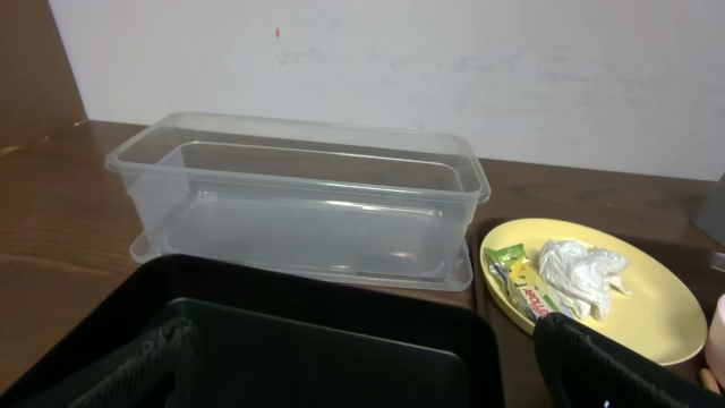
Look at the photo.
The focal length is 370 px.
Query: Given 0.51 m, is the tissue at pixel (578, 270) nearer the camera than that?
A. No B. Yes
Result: B
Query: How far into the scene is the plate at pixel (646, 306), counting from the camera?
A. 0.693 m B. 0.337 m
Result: B
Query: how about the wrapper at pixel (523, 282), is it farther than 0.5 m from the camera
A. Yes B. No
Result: B
